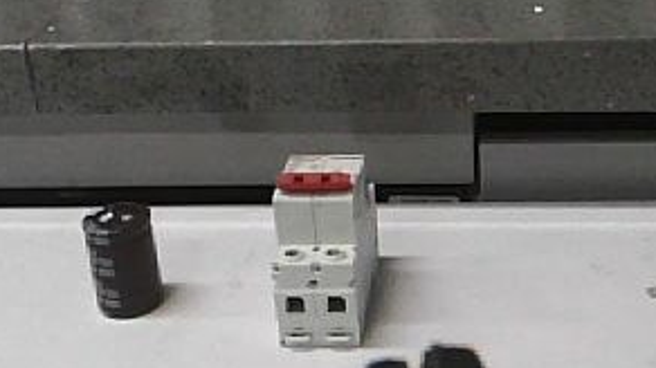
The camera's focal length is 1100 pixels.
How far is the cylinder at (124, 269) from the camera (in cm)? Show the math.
Real size ~ 5.2 cm
Endpoints: (114, 205), (132, 316)
Apparent size = sqrt((132 - 114)**2 + (316 - 205)**2) = 112 px
Distance from the camera = focal length * real size / apparent size = 1100 * 5.2 / 112 = 51.1 cm
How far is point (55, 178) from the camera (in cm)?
62.2
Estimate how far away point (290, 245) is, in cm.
47.7
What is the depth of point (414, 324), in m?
0.50
